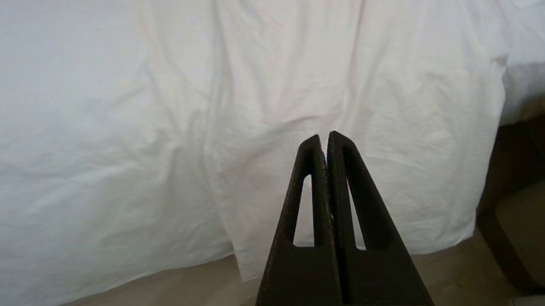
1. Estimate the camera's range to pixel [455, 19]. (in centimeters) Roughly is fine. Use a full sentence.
The distance between the lens and pixel [455, 19] is 43 cm.
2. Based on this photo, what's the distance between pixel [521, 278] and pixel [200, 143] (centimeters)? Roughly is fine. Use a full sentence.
distance from pixel [521, 278] to pixel [200, 143] is roughly 92 cm
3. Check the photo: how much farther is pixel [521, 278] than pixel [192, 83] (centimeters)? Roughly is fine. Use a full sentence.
Along the depth axis, pixel [521, 278] lies beyond pixel [192, 83] by 42 cm.
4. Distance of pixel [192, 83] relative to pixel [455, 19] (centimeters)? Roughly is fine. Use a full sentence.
distance from pixel [455, 19] to pixel [192, 83] is roughly 35 cm
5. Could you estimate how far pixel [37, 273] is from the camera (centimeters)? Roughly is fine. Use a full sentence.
The distance from the camera to pixel [37, 273] is 51 cm.
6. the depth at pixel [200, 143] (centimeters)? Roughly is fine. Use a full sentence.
The depth at pixel [200, 143] is 44 cm.
